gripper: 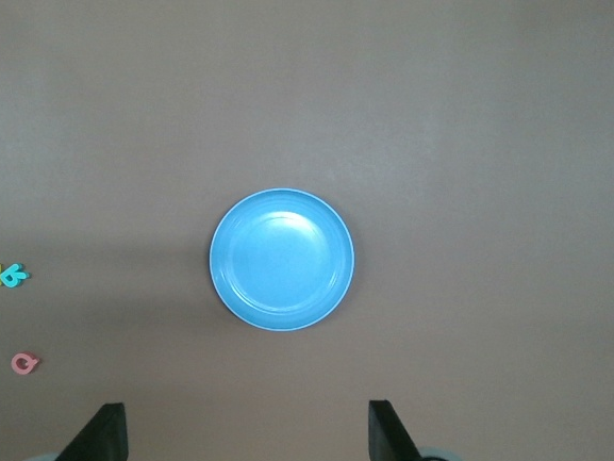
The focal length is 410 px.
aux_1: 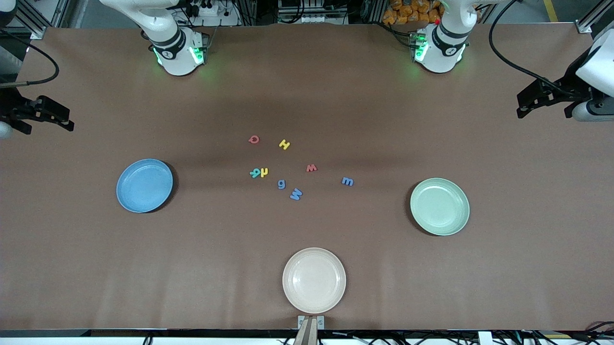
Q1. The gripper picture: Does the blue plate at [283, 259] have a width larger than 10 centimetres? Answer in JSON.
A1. {"result": true}

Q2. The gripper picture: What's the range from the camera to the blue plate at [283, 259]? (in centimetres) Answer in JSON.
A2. {"result_cm": 58.1}

